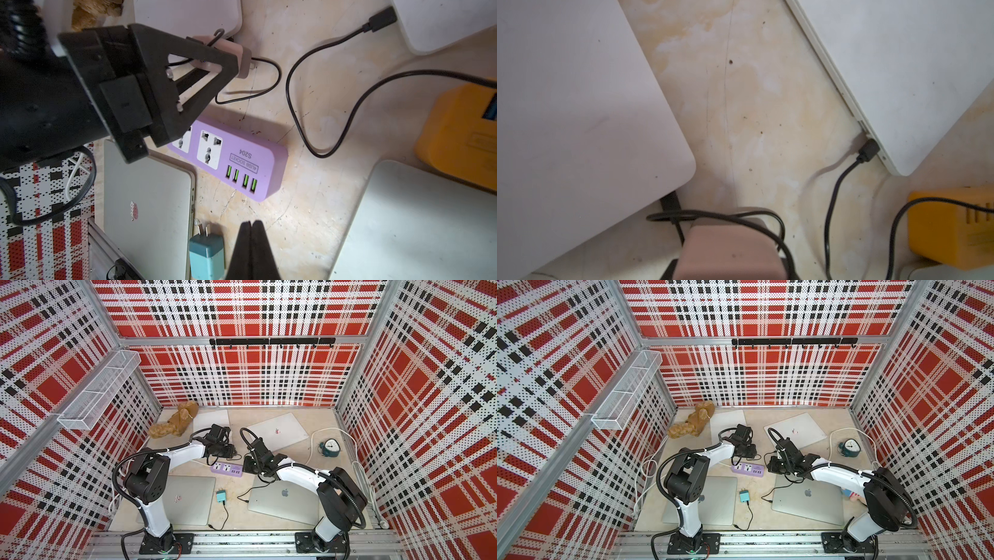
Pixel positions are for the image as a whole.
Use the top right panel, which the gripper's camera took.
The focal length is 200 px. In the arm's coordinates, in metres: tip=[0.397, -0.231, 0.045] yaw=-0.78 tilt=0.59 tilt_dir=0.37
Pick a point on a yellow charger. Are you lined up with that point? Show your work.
Yellow charger: pixel (961, 226)
Going straight down, the gripper lands at: (727, 270)
Offset right in the image ≈ 0.170 m
Offset up in the image ≈ 0.007 m
Image right, in the arm's axes = (cos(yaw), sin(yaw)) = (cos(-0.78), sin(-0.78)) = (0.711, -0.703)
Image up, in the arm's axes = (-sin(yaw), cos(yaw)) = (0.703, 0.711)
Move = offset right · image right + offset up · image up = 0.170 · (0.711, -0.703) + 0.007 · (0.703, 0.711) = (0.126, -0.115) m
Goal = tip + move = (0.397, -0.231) + (0.126, -0.115) = (0.523, -0.346) m
Length of the move = √(0.126² + (-0.115)²) = 0.171 m
Lined up (within 0.02 m)? 0.171 ≥ 0.02, so no
